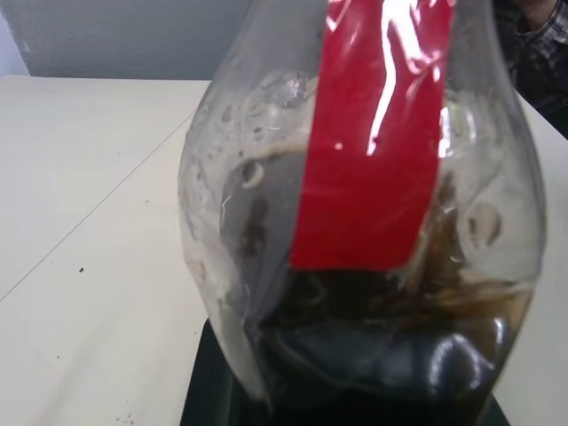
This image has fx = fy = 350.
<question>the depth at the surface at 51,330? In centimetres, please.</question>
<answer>It's roughly 18.8 centimetres from the lens.</answer>
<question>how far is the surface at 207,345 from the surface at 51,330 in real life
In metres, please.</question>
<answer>I get 0.164 metres.</answer>
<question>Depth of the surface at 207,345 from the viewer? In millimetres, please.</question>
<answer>It's about 73 millimetres away.</answer>
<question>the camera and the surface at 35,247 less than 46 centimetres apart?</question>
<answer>yes</answer>
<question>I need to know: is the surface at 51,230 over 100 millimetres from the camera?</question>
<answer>yes</answer>
